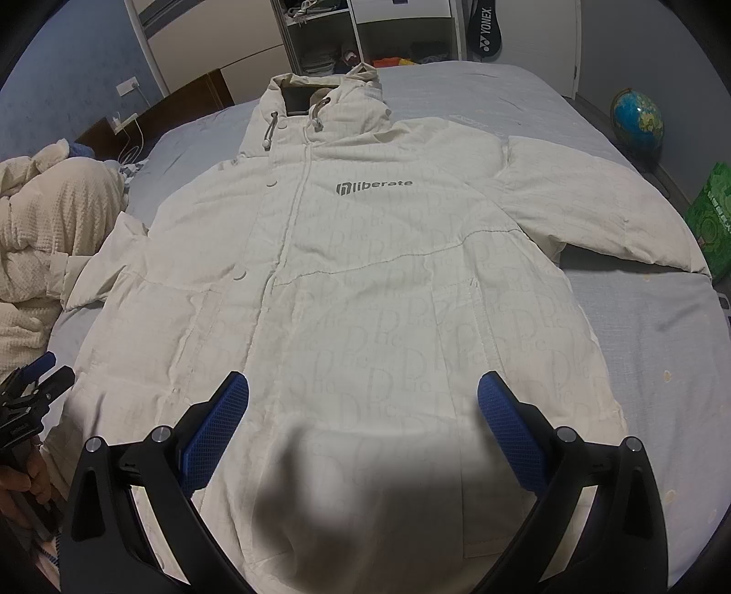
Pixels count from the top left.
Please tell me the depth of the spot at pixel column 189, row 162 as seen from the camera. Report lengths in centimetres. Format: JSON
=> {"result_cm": 62.0}
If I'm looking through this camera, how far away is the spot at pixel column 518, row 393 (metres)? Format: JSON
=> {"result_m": 0.126}
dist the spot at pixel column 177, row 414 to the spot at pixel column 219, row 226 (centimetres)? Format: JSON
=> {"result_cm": 24.5}
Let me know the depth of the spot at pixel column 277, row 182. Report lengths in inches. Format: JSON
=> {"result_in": 13.8}
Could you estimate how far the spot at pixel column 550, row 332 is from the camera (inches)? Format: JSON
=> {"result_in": 5.5}
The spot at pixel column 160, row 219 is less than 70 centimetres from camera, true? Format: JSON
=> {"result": true}
